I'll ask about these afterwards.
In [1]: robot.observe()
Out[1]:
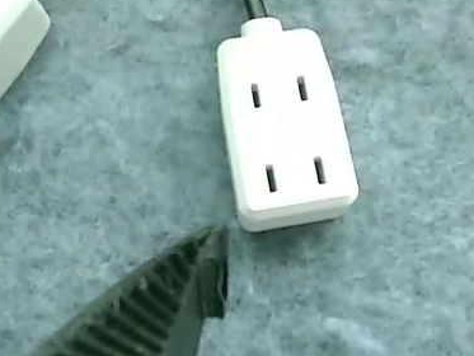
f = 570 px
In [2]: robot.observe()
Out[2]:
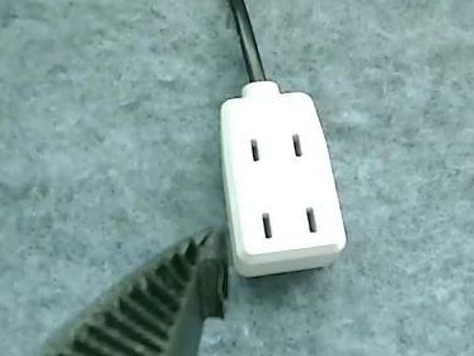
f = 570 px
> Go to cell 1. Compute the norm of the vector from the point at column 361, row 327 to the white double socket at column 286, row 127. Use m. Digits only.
0.054
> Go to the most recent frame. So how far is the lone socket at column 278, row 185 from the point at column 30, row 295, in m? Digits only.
0.075
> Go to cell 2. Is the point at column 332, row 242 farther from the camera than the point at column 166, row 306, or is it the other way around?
point at column 332, row 242
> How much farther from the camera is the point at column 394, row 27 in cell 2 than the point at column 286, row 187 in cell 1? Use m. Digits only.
0.060
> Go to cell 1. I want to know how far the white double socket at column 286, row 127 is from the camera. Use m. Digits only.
0.141
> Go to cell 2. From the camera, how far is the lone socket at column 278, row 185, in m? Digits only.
0.156
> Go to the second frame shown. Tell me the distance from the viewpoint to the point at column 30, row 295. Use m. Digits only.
0.165
